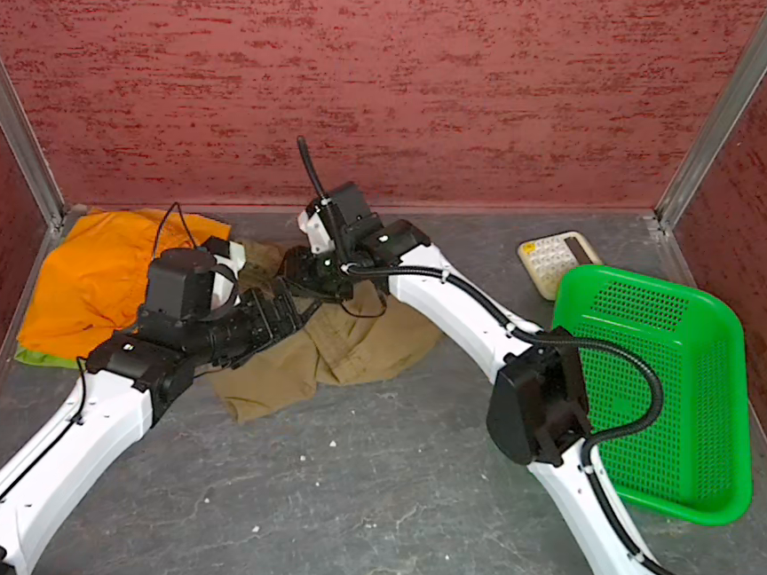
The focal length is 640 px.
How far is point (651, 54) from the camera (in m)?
1.034
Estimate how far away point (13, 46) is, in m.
1.015
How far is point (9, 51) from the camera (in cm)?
103.1
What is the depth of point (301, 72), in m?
1.048
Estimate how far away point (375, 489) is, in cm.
89.7
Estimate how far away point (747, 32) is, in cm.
100.8
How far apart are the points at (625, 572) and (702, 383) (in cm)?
44.4
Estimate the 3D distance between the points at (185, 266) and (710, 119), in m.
0.962
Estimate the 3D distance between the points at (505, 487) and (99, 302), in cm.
67.5
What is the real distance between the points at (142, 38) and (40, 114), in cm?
25.9
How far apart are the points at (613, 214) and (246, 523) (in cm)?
89.4
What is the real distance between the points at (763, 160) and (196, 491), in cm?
101.1
